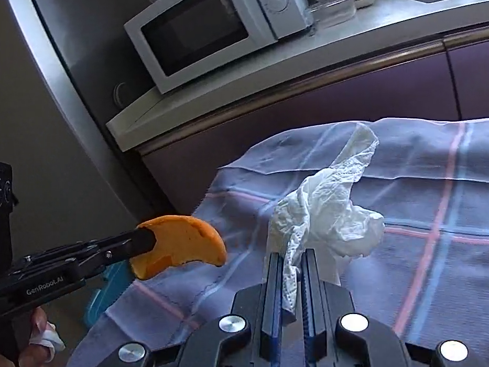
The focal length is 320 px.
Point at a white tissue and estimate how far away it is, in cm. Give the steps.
Position in the image: (316, 216)
Edge pixels: (297, 188), (363, 255)
Apparent span = √((363 - 297)² + (255 - 188)²) = 94 px
True span ≈ 4.1 cm
Distance = focal length · true span / apparent span = 320 · 4.1 / 94 = 14.0 cm
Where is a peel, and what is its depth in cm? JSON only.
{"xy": [182, 237], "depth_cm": 21.3}
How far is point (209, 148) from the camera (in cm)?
69.9
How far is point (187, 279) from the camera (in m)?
0.294
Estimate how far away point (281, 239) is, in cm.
13.4
